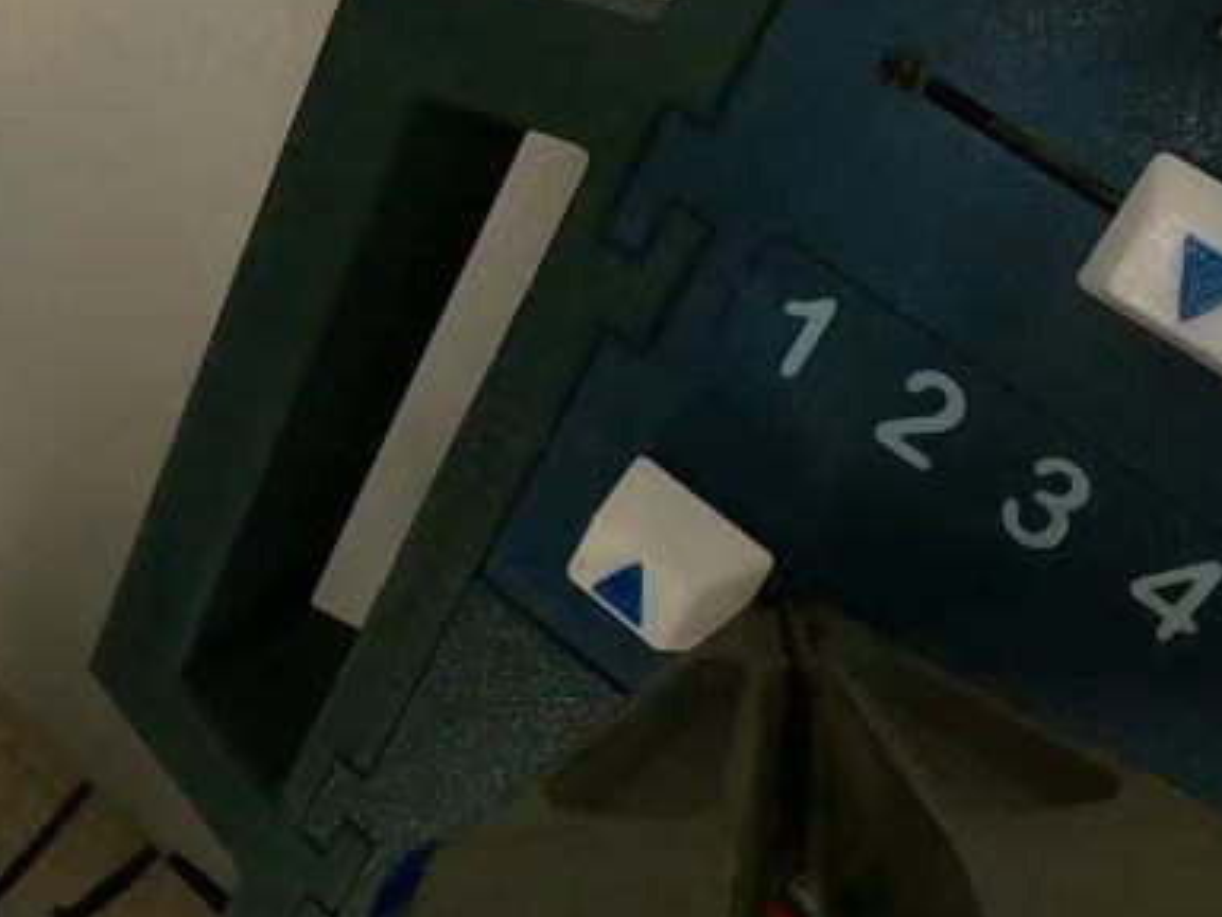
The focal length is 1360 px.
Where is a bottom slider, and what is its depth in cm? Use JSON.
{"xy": [673, 555], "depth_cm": 14.9}
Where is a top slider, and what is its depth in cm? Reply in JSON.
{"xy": [1214, 275], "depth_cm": 10.8}
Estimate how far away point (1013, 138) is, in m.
0.128
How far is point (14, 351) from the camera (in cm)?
31.3
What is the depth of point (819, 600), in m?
0.147
